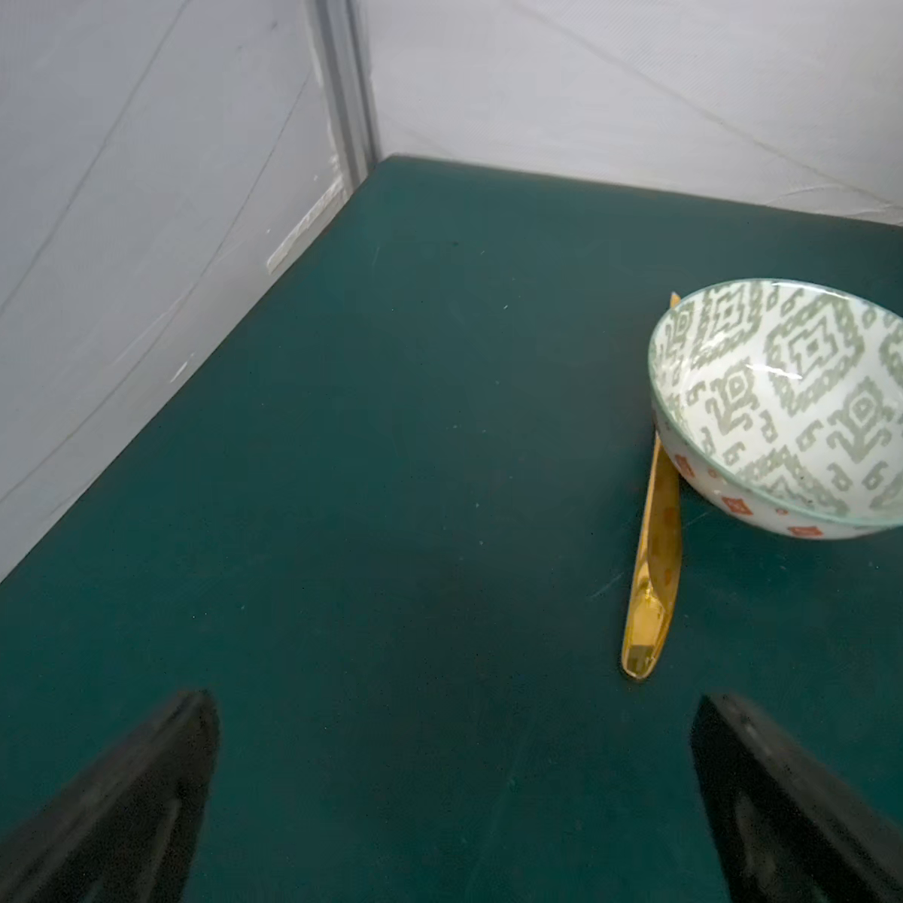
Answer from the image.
(1) Tell me which way, left or right, the TCP should go for the patterned round bowl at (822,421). Reply in plain English.
Solution: From the hand's current position, the patterned round bowl is to the right.
(2) what's the forward distance to the patterned round bowl from the fingertips along the gripper's axis
Reply in plain English.
Solution: Ignoring sideways offset, the patterned round bowl is ahead of the fingertips along the tool axis by 0.15 m.
